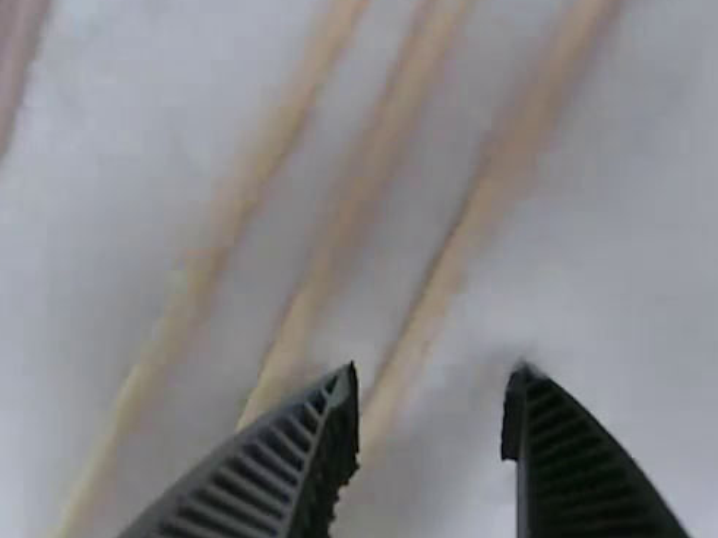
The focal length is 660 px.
The vector from the surface at x=439, y=518 to the surface at x=688, y=133 has a length of 10 centimetres.
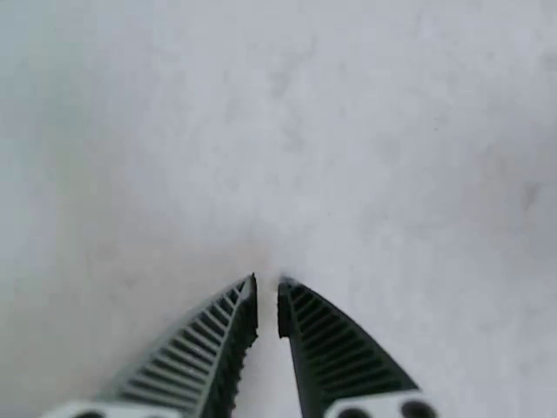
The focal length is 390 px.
The vector from the surface at x=415, y=319 to the surface at x=238, y=72 has a length of 11 centimetres.
